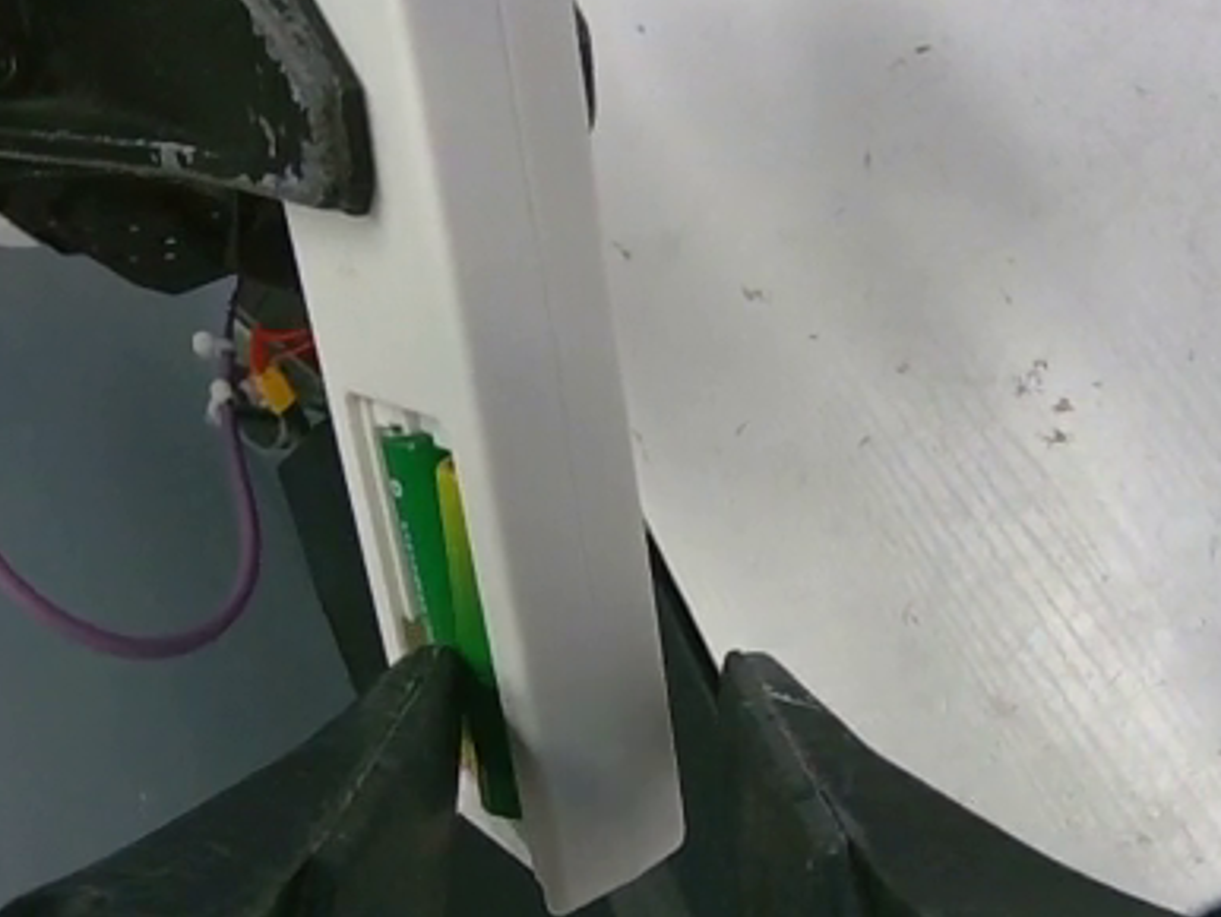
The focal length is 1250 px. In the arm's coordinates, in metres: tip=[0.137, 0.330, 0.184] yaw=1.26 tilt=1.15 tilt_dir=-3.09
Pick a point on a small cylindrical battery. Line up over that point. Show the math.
Small cylindrical battery: pixel (431, 573)
Where the gripper would land: (585, 676)
Error right in the image ≈ -0.008 m
Error up in the image ≈ 0.012 m
Image right, in the arm's axes = (cos(yaw), sin(yaw)) = (cos(1.26), sin(1.26)) = (0.306, 0.952)
Image up, in the arm's axes = (-sin(yaw), cos(yaw)) = (-0.952, 0.306)
Move = error right × image right + error up × image up = -0.008 × (0.306, 0.952) + 0.012 × (-0.952, 0.306) = (-0.014, -0.004) m
New position = tip + move = (0.137, 0.330) + (-0.014, -0.004) = (0.123, 0.326) m
Length of the move = √((-0.014)² + (-0.004)²) = 0.015 m
Lined up before moving (within 0.02 m)? 0.015 < 0.02, so yes
